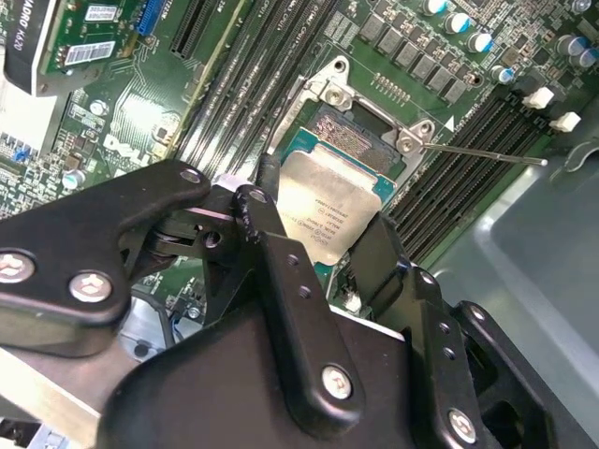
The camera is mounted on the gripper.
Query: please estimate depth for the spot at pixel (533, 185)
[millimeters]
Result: 206mm.
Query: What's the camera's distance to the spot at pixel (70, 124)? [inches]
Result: 7.7in.
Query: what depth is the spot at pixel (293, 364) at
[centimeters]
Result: 6.2cm.
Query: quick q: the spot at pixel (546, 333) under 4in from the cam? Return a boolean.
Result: False
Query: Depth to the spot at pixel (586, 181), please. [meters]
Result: 0.178m.
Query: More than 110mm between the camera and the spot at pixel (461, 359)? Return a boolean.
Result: False
